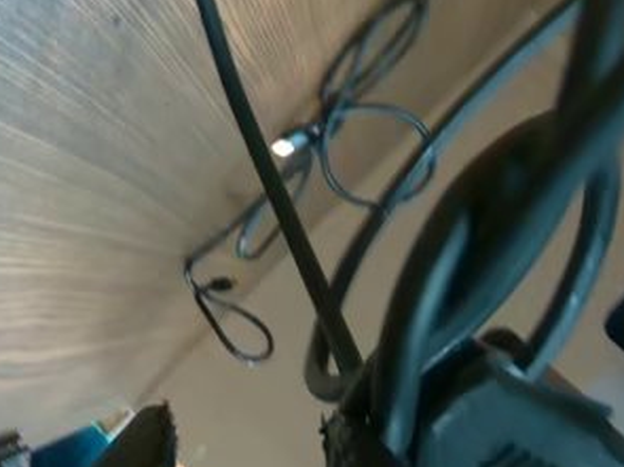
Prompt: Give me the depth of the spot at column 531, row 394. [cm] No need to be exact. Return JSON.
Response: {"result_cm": 13}

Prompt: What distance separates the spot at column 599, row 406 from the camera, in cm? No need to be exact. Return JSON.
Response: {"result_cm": 16}

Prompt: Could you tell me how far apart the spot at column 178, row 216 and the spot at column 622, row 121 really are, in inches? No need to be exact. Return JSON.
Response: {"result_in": 16}

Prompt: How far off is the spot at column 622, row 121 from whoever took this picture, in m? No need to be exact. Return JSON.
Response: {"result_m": 0.08}

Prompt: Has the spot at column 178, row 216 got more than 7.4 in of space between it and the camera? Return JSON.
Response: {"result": true}

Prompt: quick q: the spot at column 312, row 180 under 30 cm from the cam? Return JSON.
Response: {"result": false}

